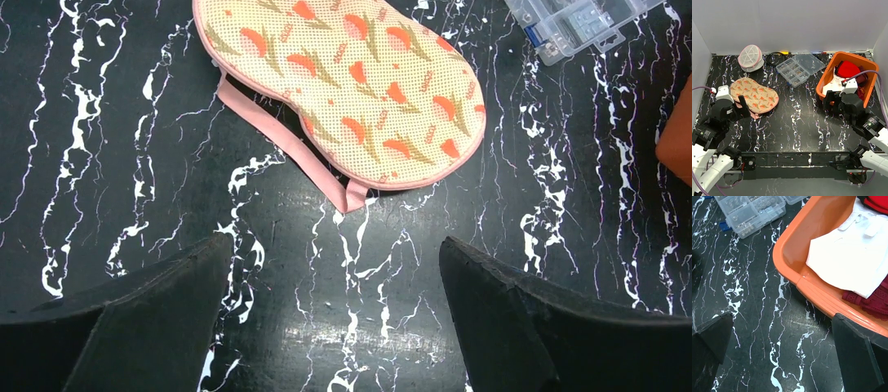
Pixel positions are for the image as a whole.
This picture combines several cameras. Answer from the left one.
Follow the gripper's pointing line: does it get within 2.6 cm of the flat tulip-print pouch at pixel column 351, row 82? no
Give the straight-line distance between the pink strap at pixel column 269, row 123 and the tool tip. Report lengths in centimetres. 24.0
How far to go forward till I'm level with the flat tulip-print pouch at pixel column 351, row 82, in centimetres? 22.1
